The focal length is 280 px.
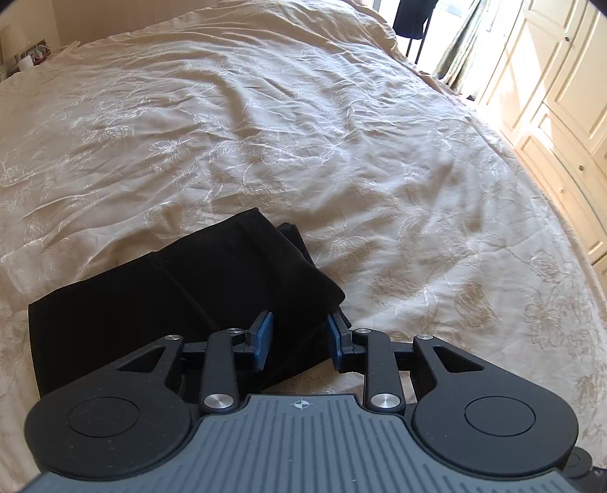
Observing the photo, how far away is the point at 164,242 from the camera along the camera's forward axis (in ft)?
0.862

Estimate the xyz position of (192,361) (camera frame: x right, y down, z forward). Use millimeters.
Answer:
(-39, 39, 89)

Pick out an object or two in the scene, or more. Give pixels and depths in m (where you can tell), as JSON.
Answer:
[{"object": "bedside table", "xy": [27, 57]}, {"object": "dark chair", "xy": [411, 19]}, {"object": "cream bedspread", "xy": [303, 132], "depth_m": 0.374}]

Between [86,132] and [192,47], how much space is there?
1.341ft

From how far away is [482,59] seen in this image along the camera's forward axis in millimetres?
1520

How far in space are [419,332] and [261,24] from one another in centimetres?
88.9

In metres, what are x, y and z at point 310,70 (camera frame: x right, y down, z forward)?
(0.020, -0.398, 0.523)

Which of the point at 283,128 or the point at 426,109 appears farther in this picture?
the point at 426,109

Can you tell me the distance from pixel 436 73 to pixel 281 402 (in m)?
2.736

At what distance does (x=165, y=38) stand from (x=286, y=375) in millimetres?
986

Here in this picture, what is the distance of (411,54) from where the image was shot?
5.794ft

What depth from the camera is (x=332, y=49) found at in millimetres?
617

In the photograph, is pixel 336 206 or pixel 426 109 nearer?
pixel 336 206

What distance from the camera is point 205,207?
0.955ft

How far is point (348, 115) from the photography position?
0.420 meters

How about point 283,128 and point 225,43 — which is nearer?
point 283,128

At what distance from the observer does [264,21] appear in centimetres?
63.3

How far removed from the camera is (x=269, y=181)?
0.316 m
